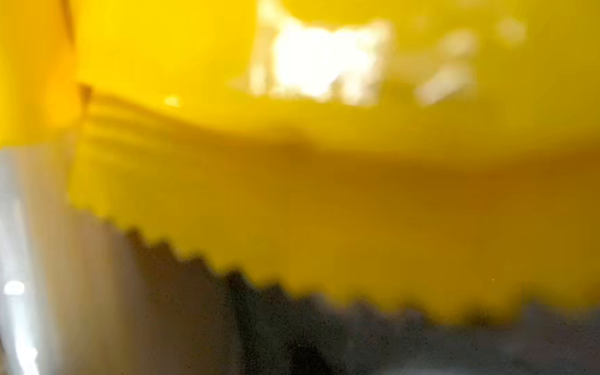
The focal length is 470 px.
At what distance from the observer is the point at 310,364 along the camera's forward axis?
0.310 feet

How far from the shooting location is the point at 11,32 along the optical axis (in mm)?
44

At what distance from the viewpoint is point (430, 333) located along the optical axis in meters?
0.090

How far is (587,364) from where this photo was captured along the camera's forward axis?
79 millimetres

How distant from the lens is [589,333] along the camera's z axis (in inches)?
3.05
